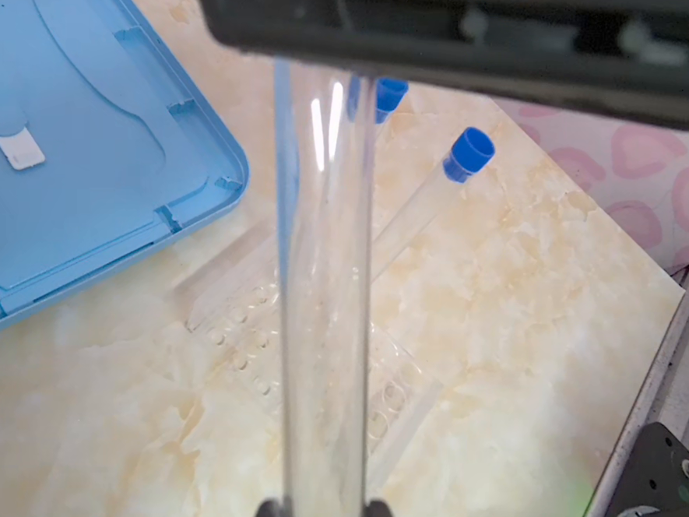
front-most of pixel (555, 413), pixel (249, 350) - pixel (249, 350)
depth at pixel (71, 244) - 0.295 m
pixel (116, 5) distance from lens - 0.394 m
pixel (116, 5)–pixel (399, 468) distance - 0.376 m
